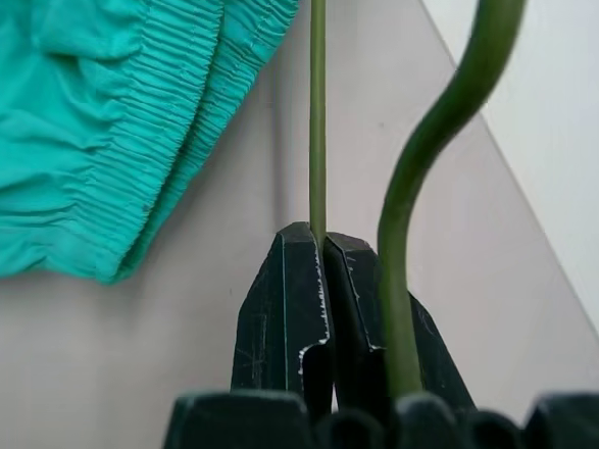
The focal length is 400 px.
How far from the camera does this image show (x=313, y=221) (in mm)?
91

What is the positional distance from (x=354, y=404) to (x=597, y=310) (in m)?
0.36

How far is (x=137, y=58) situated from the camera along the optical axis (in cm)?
11.5

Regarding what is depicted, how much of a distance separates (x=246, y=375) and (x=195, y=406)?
1.3 centimetres

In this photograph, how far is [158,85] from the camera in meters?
0.12

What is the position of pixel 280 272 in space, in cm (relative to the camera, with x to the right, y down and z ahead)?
(-0.3, 0.8, 7.0)

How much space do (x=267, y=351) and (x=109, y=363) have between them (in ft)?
0.40

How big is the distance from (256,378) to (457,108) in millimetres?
46

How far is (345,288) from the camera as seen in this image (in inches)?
2.72

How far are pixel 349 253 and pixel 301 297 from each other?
1.4cm

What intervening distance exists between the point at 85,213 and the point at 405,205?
103mm

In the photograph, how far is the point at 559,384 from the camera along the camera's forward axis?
1.000 feet

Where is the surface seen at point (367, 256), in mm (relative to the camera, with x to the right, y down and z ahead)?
(13, 6, 74)

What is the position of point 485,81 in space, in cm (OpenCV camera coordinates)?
(2.3, -1.8, 5.0)

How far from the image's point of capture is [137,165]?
12.1 cm

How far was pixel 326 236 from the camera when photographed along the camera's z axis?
0.09 meters

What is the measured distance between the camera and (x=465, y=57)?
5.0 cm

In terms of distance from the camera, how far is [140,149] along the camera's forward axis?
121 mm
